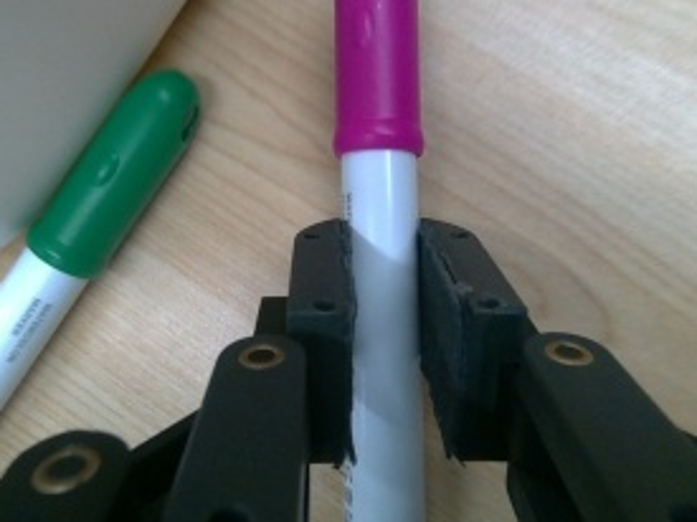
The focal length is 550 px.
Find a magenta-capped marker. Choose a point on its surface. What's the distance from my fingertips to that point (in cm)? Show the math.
Where the fingertips would meet: at (377, 257), depth ≈ 11.2 cm
Magenta-capped marker: at (376, 67), depth ≈ 8.6 cm
Forward = object depth - fingertip depth = 8.6 - 11.2 = -2.6 cm
Right of the fingertips ≈ -0.2 cm
Down from the fingertips ≈ -3.1 cm
Distance = √(forward² + right² + down²) = √((-2.6)² + (-0.2)² + (-3.1)²) = 4.1 cm
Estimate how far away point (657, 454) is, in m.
0.052
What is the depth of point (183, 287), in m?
0.122
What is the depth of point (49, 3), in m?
0.087
